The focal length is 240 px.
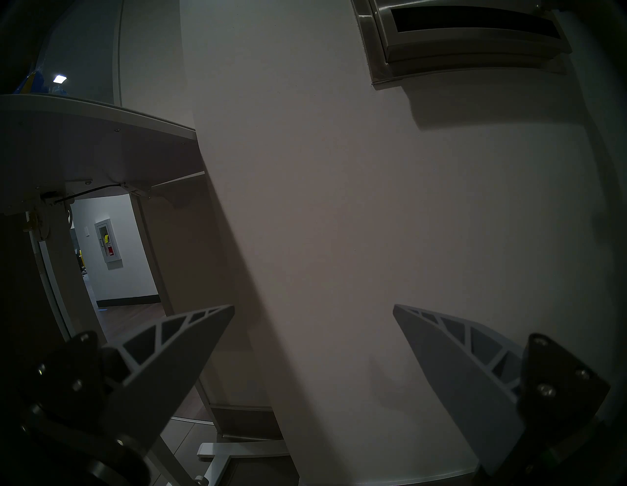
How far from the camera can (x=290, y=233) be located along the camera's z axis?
374 millimetres

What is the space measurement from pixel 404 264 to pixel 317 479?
0.590m

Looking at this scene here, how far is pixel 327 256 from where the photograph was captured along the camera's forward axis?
0.373m

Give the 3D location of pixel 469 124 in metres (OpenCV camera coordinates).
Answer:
(0.220, -0.168, 0.301)

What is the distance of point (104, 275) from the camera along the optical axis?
9.332 feet

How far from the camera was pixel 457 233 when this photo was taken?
335 millimetres

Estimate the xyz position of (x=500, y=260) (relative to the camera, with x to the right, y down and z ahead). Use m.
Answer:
(0.286, 0.025, 0.332)

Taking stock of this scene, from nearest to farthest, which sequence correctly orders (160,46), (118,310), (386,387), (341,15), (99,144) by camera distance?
(99,144), (341,15), (386,387), (160,46), (118,310)

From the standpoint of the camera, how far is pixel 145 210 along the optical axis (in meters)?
0.712

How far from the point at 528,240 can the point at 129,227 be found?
3.393m

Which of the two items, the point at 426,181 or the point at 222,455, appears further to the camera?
the point at 222,455

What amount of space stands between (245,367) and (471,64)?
96.9 centimetres

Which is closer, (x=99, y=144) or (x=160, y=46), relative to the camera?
(x=99, y=144)

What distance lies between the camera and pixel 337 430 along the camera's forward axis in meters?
0.447

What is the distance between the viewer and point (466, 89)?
0.290m

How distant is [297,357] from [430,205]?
13.31 inches

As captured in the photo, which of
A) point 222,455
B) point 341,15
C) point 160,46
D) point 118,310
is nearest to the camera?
point 341,15

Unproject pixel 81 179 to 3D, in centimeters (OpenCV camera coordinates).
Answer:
(-44.1, -12.4, 37.1)

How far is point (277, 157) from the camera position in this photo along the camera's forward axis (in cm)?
35.1

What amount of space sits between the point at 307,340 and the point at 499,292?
1.072 feet

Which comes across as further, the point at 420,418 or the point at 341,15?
the point at 420,418

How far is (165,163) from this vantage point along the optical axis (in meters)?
0.458

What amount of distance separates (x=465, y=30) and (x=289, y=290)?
1.466 feet
